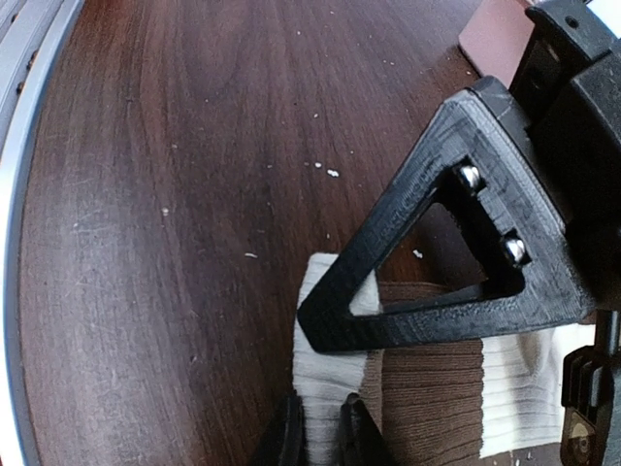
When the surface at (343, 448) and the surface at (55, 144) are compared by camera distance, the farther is the surface at (55, 144).
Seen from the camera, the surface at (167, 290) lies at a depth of 9.6 cm.
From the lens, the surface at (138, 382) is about 8.2 cm away.
